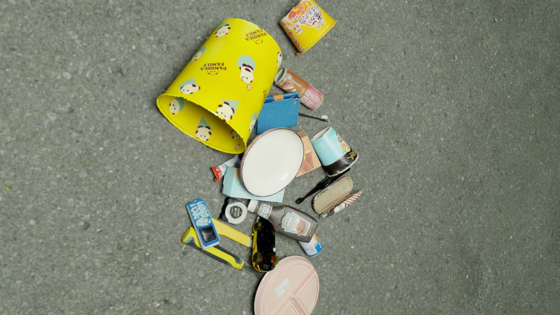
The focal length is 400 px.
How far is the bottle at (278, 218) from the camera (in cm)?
109.9
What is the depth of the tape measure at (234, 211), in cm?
107.2
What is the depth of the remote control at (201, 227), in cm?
101.6
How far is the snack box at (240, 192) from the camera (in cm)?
107.8
